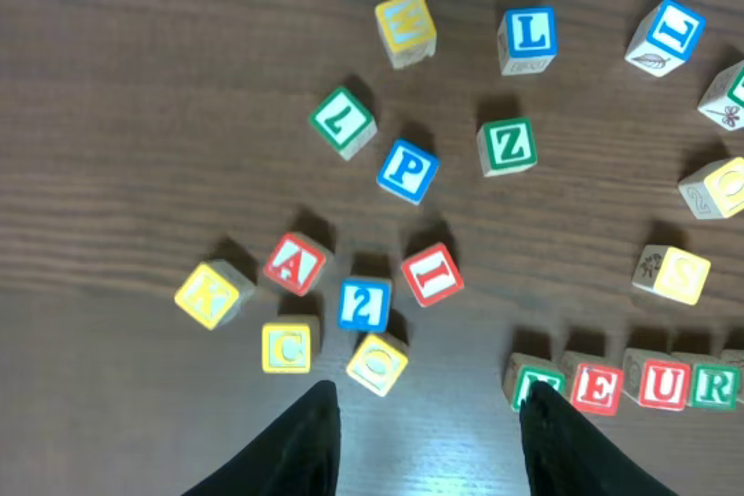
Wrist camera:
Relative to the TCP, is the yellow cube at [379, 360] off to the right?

no

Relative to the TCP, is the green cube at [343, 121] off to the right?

no

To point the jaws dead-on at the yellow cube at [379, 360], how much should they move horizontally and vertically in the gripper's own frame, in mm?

left 29 millimeters, then down 113 millimeters

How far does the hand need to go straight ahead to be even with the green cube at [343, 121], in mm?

209 millimeters

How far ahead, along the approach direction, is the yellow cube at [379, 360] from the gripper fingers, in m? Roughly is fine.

0.15 meters

